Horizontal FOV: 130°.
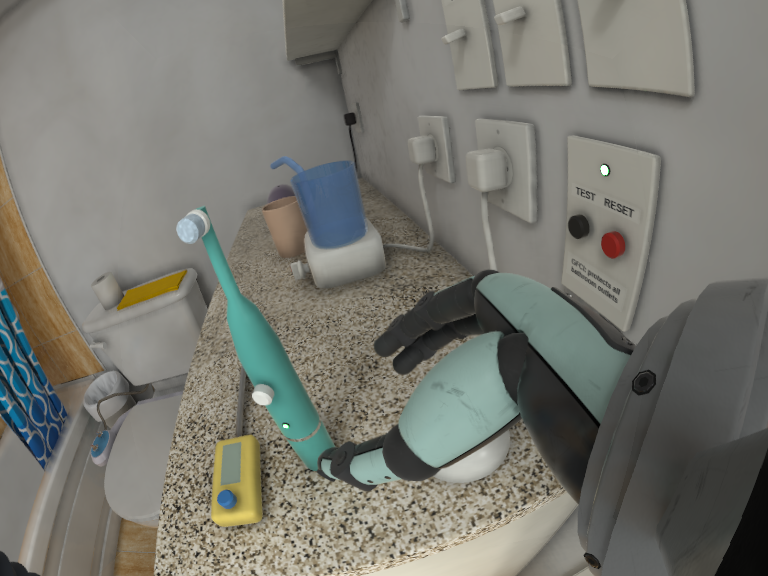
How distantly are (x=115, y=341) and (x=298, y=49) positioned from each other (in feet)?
3.448

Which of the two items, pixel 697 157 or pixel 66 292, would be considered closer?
pixel 697 157

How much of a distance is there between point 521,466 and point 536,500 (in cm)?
2.9

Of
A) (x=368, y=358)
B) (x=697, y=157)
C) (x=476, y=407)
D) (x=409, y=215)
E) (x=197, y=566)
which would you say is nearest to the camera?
(x=476, y=407)

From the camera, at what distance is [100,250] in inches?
35.73

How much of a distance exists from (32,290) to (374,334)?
150.8cm

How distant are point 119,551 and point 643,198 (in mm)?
1747

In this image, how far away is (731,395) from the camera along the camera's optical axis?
0.071 feet

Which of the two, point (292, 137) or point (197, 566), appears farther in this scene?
point (292, 137)

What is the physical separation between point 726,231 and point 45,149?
1.514 meters

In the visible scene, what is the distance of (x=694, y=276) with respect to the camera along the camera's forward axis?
126 millimetres

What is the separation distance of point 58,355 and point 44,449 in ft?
1.559

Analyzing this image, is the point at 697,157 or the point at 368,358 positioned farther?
the point at 368,358

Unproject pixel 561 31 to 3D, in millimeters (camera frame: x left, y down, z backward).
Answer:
(-111, -160, -148)

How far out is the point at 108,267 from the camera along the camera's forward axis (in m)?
0.944

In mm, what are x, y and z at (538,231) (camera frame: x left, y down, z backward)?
(-133, -48, -267)

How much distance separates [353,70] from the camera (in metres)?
0.718

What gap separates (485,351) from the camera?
0.076m

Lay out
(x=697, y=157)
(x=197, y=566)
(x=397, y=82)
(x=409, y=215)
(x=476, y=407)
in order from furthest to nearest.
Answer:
(x=409, y=215) > (x=397, y=82) > (x=197, y=566) > (x=697, y=157) > (x=476, y=407)

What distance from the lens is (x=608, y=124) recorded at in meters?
0.154

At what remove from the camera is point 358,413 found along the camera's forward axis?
278mm

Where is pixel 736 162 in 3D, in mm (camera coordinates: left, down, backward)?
(-156, -56, -83)

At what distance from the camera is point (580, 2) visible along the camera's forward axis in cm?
12.1
